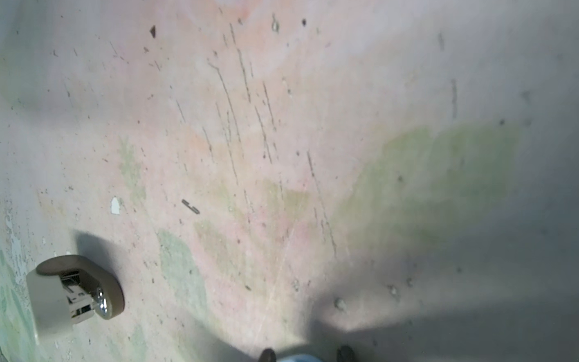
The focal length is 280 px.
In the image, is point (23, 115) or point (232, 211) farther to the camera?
point (23, 115)

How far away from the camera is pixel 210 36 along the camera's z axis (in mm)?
110

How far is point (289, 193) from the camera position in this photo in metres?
0.097

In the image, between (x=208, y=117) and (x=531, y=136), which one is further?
(x=208, y=117)

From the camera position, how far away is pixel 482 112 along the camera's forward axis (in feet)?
0.209

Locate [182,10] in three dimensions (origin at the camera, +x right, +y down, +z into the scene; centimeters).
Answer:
(-4.2, -6.2, 11.7)

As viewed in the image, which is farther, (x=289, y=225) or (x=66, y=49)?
(x=66, y=49)

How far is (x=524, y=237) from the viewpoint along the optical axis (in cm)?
6.1

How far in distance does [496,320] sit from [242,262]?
8.7 centimetres

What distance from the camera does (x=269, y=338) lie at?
0.362ft

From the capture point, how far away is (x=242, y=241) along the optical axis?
0.369 feet

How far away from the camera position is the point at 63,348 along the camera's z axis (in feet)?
0.888

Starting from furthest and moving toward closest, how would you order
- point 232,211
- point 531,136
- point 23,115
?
point 23,115, point 232,211, point 531,136

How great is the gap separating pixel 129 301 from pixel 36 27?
177 mm

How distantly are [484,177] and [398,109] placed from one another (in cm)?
2.6

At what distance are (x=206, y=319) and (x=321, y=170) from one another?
0.094 meters

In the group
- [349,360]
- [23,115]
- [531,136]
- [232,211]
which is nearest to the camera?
[531,136]

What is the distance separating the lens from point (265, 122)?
0.327ft

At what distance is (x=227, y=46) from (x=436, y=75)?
72mm

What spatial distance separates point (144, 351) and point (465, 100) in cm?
21.2

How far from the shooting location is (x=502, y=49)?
0.199 ft

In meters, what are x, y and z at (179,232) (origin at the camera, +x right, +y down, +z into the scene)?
(-0.054, 0.025, 0.137)

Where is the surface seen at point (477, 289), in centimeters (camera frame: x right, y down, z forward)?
(4.8, 2.6, 6.7)
